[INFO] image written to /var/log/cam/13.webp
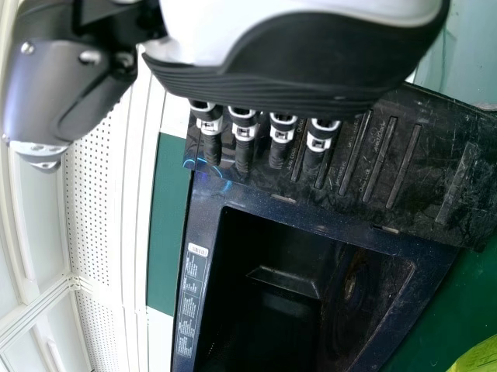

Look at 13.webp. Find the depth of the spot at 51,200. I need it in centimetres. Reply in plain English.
It's roughly 76.9 centimeters from the lens.
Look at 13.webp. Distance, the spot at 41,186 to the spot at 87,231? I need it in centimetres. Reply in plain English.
Around 21.4 centimeters.
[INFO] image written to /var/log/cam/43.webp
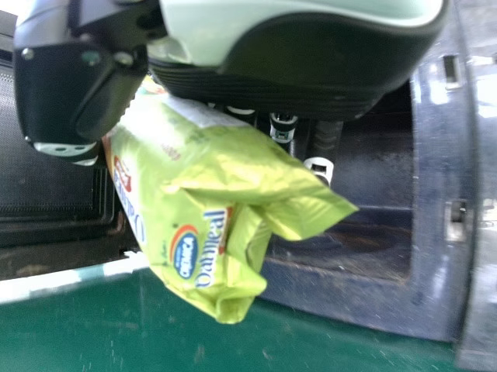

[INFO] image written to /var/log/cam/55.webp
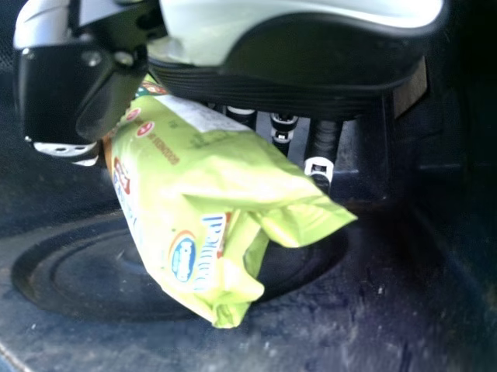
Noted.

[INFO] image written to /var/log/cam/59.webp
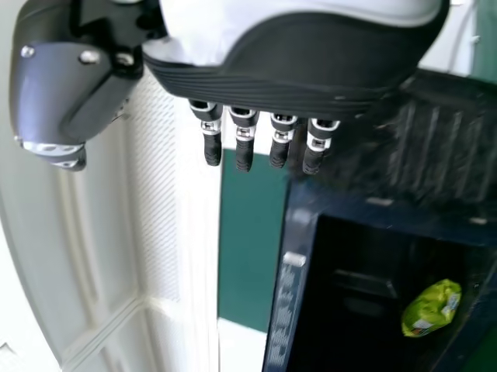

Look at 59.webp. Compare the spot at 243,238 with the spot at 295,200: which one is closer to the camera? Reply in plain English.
It looks like the spot at 295,200 is nearer.
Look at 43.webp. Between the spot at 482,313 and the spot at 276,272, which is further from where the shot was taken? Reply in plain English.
That would be the spot at 276,272.
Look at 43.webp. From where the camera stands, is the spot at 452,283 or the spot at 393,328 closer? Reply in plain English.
The spot at 452,283, it seems.
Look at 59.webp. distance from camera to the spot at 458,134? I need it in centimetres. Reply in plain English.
17.6 centimeters from the camera.
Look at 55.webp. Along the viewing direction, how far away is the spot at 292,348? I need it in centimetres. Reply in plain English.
The spot at 292,348 sits about 7.5 centimeters away.
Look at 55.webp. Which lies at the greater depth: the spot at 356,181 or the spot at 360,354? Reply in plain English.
The spot at 356,181 is the farther one.
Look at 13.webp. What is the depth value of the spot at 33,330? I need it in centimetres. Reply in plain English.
69.3 centimeters or so.
